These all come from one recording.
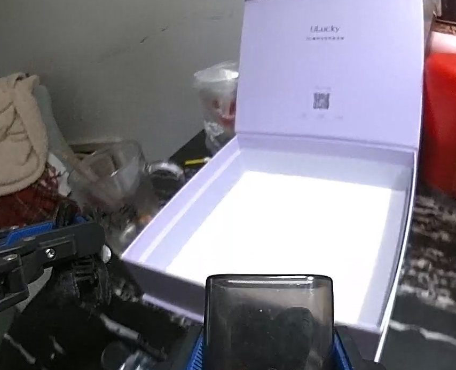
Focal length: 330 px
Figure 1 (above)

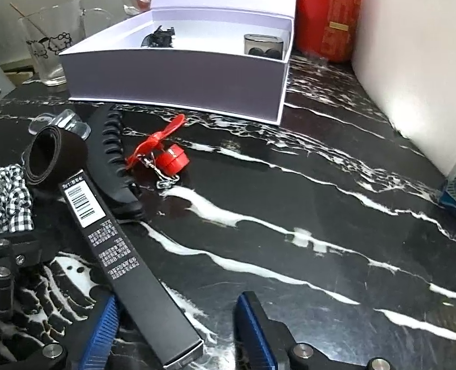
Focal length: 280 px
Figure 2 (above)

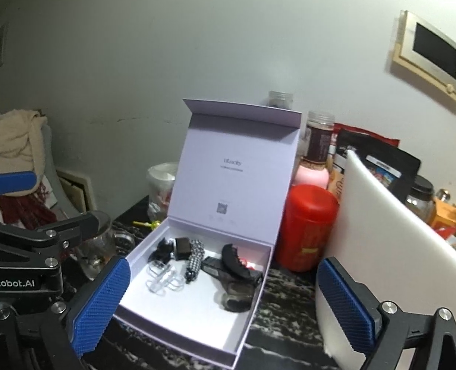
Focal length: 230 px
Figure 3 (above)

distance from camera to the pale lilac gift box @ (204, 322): 12 in
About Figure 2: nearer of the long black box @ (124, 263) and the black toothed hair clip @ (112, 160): the long black box
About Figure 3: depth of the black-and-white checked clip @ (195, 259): 15 in
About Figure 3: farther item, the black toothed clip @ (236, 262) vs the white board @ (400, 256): the black toothed clip
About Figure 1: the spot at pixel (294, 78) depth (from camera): 15 in
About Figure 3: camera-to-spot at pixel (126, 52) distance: 24 in
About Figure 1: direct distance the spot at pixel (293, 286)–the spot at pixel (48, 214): 36 in
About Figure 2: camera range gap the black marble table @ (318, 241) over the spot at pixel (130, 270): 2 in
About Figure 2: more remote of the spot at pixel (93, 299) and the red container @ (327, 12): the red container @ (327, 12)
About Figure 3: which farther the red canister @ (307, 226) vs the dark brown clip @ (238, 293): the red canister
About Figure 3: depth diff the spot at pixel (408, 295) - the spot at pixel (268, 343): -5 in
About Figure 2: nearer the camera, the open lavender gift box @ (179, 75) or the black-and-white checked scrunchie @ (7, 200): the black-and-white checked scrunchie
